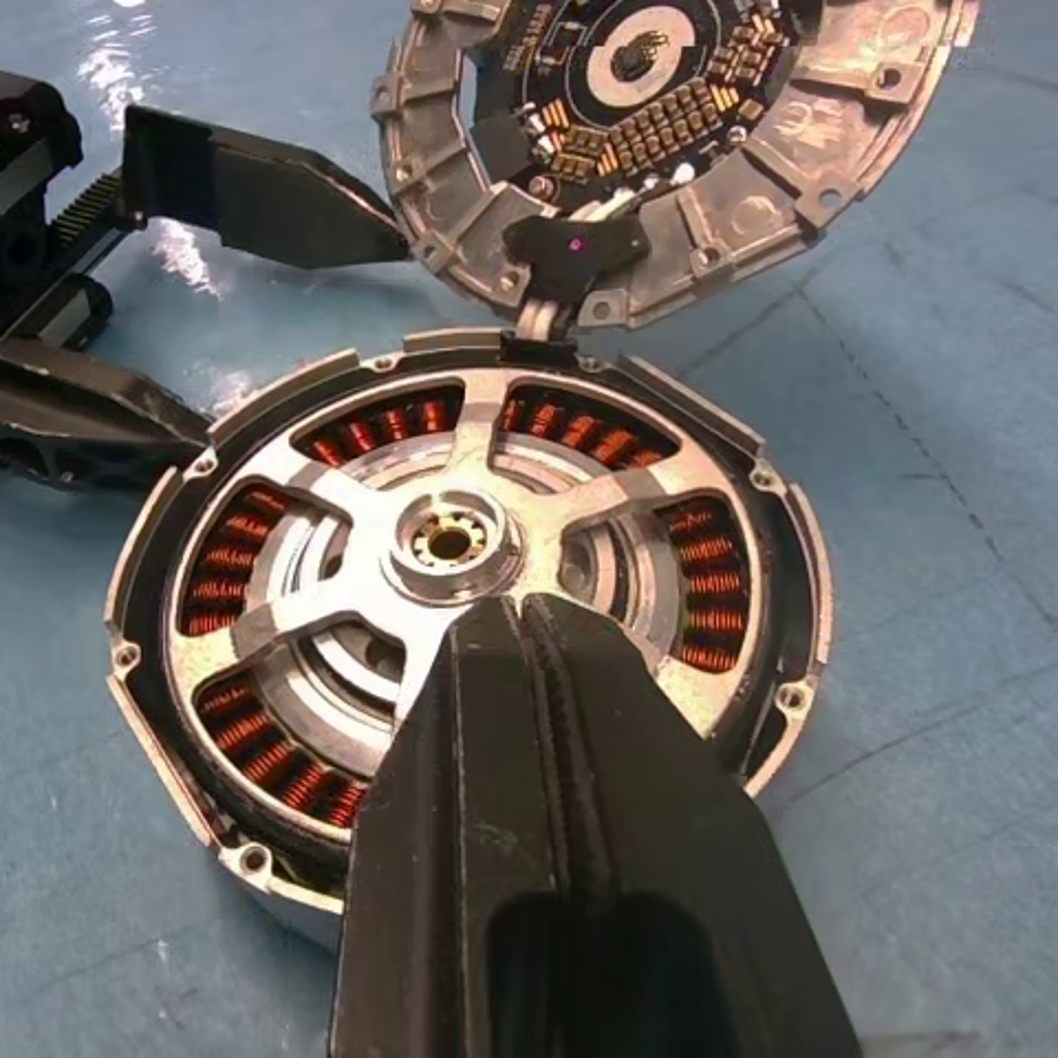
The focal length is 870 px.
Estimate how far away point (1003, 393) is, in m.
0.166
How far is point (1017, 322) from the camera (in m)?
0.177
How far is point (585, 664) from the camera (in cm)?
7.8
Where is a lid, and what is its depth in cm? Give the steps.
Location: (657, 148)
Edge pixels: (384, 169), (887, 169)
Span in the image = 887 - 384 = 503 px
Physical span: about 7.7 cm
Depth = focal length * physical span / span in the image = 870 * 7.7 / 503 = 13.3 cm
